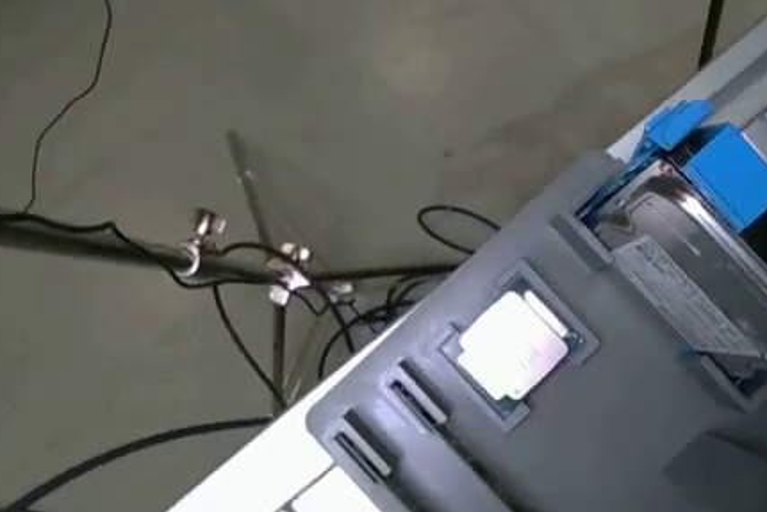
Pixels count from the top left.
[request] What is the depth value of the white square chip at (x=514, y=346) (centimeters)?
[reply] 34.1 cm, roughly.
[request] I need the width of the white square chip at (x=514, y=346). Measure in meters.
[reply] The white square chip at (x=514, y=346): about 0.050 m.
